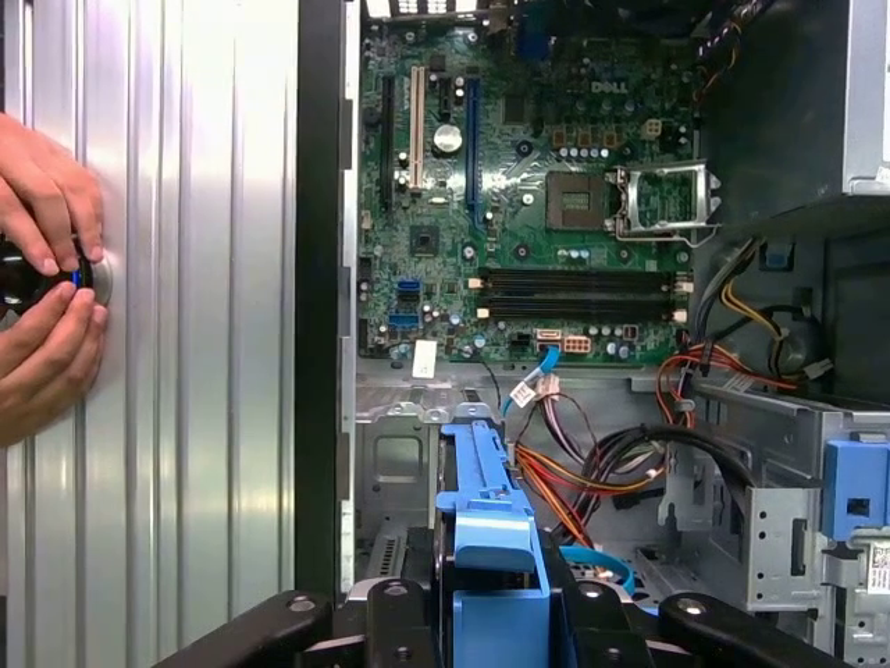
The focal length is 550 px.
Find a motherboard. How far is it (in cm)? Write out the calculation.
Position in the image: (498, 138)
Edges: (520, 361), (532, 37)
Apparent size = sqrt((532 - 520)^2 + (361 - 37)^2) = 324 px
Real size ≈ 22.7 cm
Depth = focal length * real size / apparent size = 550 * 22.7 / 324 = 38.5 cm
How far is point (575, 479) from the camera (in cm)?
34.4
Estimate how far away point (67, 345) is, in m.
0.376
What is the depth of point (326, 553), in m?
0.248
